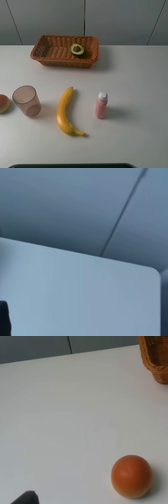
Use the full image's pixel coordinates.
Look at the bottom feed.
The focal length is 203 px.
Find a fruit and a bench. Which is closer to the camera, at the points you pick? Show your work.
Fruit: at (131, 476), depth ≈ 32.3 cm
Bench: at (58, 418), depth ≈ 49.1 cm
Comparison: 32.3 < 49.1
Answer: fruit
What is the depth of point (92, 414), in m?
0.491
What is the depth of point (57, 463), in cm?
41.2
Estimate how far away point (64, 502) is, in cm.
36.1
